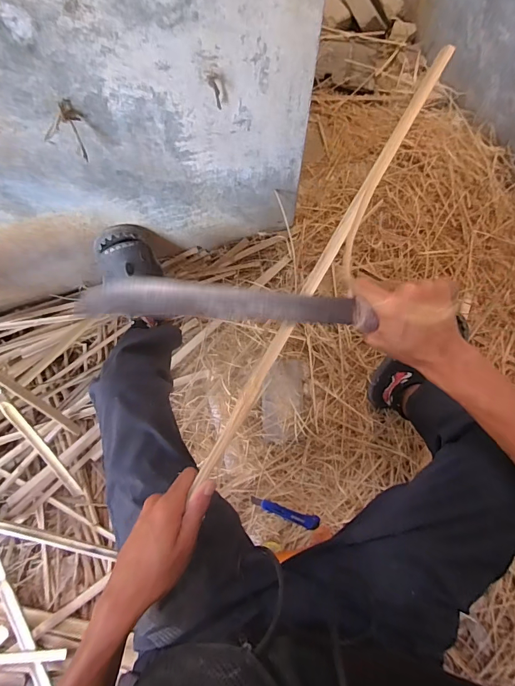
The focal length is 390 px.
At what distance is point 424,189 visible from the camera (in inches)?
44.10

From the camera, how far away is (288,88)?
0.698m

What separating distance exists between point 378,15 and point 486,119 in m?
0.555

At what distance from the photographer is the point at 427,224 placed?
1.066 m

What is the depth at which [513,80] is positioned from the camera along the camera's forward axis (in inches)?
42.19

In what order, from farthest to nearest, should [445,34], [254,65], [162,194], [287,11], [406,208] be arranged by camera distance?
[445,34], [406,208], [162,194], [254,65], [287,11]

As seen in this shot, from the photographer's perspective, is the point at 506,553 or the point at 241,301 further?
the point at 506,553

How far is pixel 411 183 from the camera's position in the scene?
1127mm

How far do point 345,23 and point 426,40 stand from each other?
0.293 metres

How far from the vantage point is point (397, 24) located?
1339mm

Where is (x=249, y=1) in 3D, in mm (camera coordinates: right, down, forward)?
(-11, -487, 550)

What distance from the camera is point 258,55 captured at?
627 millimetres

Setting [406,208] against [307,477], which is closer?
[307,477]

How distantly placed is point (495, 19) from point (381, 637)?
1.472m

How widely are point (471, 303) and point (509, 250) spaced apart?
0.224 meters

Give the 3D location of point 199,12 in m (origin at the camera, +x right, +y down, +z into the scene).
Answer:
(-0.081, -0.467, 0.545)

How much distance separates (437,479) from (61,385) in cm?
89.1

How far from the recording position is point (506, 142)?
44.56 inches

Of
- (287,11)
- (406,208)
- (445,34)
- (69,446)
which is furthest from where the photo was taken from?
(445,34)

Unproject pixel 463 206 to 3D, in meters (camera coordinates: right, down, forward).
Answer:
(0.574, -0.380, 1.075)

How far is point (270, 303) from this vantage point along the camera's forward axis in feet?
1.334

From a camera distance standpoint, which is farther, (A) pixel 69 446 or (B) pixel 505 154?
(B) pixel 505 154

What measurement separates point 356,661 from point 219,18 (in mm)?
879
